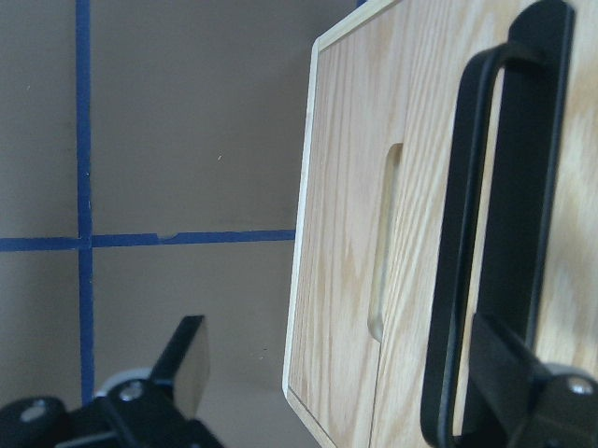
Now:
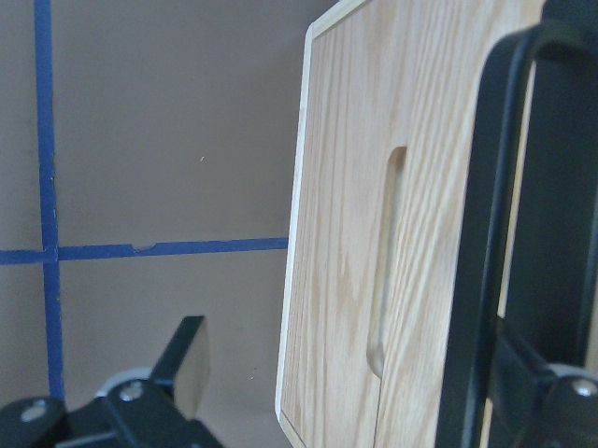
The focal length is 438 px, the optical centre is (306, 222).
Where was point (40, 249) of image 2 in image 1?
[76, 237]
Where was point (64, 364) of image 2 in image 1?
[95, 341]
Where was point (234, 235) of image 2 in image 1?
[246, 227]
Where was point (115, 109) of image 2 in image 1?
[144, 112]
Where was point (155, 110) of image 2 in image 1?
[179, 114]
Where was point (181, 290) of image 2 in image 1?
[199, 276]
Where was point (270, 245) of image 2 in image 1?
[279, 236]
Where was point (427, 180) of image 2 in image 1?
[420, 170]
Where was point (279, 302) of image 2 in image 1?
[287, 289]
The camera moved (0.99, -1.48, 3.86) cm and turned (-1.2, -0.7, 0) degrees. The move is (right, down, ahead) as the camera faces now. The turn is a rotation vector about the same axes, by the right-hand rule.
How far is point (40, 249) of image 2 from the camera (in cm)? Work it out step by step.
In image 1: (76, 237)
Lens distortion: small
Corrected for the turn = (76, 237) rotated by (1.2, 0.7, 0) degrees = (83, 228)
Parallax in x = 83 - 40 = 43 px
Pixels from centre = 83 - 306 = -223 px
Depth = (focal length * move right - pixels from centre * move ahead) / parallax = (438 * 0.99 - (-223) * 3.86) / 43 = (433.62 - (-860.78)) / 43 = 1294.4 / 43 = 30.1 cm
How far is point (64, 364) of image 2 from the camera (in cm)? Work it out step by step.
In image 1: (95, 341)
Lens distortion: small
Corrected for the turn = (95, 341) rotated by (1.2, 0.7, 0) degrees = (103, 331)
Parallax in x = 103 - 64 = 39 px
Pixels from centre = 103 - 306 = -203 px
Depth = (focal length * move right - pixels from centre * move ahead) / parallax = (438 * 0.99 - (-203) * 3.86) / 39 = (433.62 - (-783.58)) / 39 = 1217.2 / 39 = 31.2 cm
